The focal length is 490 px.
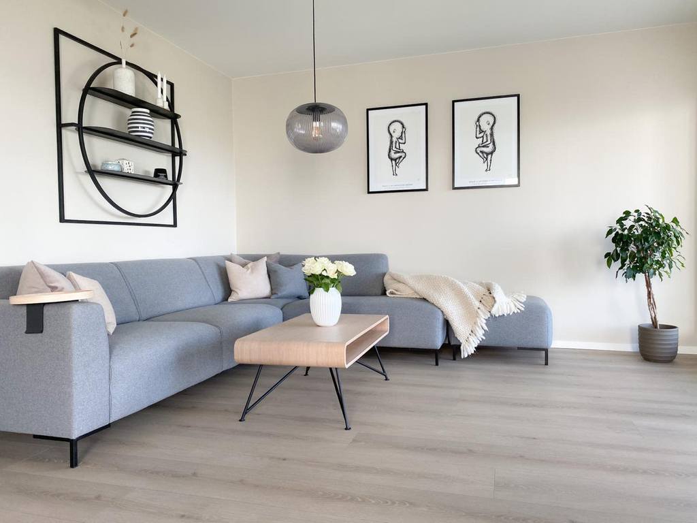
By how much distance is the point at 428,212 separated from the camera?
174 inches

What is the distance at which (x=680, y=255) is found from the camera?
12.6 ft

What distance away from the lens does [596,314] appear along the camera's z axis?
4027mm

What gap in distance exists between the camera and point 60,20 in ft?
9.77

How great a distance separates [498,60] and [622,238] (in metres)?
1.81

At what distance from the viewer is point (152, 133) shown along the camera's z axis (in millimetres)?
3498

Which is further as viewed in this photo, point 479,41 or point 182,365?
point 479,41

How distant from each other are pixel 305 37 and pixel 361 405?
2.90 meters

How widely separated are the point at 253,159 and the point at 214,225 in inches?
31.7

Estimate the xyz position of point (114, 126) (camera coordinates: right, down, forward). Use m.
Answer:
(-1.62, -0.93, 3.39)

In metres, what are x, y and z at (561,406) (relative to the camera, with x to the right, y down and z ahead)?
(1.14, 0.77, 2.62)

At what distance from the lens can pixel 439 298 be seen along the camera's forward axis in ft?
12.1

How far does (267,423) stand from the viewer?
2420 mm

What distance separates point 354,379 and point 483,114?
8.37 ft

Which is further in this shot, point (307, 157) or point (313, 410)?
point (307, 157)

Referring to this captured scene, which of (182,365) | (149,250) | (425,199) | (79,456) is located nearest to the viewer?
(79,456)

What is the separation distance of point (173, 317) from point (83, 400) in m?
1.17

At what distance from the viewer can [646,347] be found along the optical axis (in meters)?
3.58

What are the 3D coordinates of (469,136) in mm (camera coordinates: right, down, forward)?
(1057, -1087, 4273)

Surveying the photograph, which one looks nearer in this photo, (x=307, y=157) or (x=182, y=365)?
(x=182, y=365)

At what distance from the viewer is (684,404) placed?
2.63 m

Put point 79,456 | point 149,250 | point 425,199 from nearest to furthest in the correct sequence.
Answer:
point 79,456
point 149,250
point 425,199

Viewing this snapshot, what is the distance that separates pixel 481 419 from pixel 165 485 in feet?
4.84
